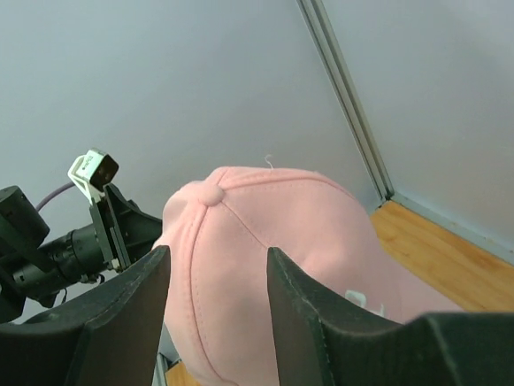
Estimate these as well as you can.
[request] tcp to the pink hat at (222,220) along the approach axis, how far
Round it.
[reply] About 5 cm
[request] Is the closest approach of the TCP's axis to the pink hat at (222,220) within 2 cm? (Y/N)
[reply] N
